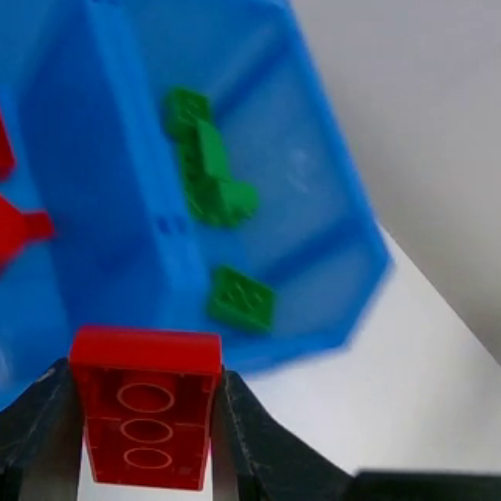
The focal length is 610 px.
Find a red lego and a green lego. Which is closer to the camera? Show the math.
Red lego: at (146, 383), depth: about 13.5 cm
Green lego: at (242, 303), depth: about 41.2 cm
Compare the depths: 13.5 < 41.2
Closer to the camera: red lego
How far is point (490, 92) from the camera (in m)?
0.489
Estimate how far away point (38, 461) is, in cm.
9.3
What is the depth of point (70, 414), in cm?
12.3
